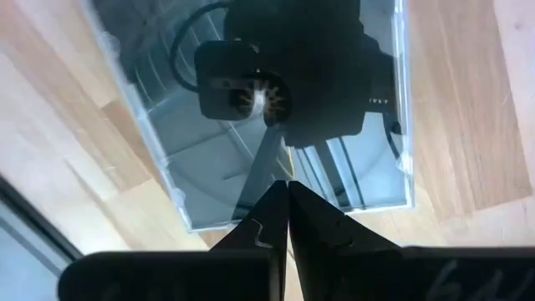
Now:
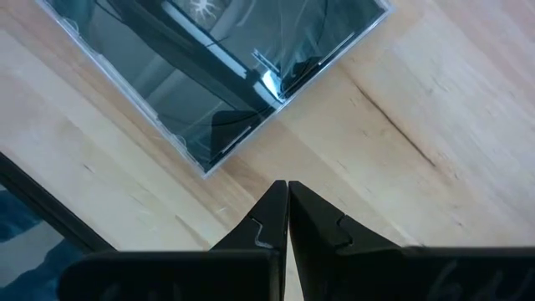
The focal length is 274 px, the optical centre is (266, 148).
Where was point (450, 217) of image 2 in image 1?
hidden
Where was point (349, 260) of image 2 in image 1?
on the gripper
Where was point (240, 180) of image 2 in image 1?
[133, 146]
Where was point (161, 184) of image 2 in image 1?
[50, 124]
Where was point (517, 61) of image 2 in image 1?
[422, 128]
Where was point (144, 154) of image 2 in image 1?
[31, 87]
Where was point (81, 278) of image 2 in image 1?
on the gripper
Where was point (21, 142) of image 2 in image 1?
out of view
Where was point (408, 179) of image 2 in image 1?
hidden
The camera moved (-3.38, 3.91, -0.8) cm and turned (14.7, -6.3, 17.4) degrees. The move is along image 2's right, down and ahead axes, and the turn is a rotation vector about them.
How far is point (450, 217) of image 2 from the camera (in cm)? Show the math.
In image 1: hidden, so can't triangulate
Depth ~ 14.8 cm
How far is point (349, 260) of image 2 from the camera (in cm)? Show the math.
In image 1: it moves with the camera, so can't triangulate
Depth ~ 5.1 cm
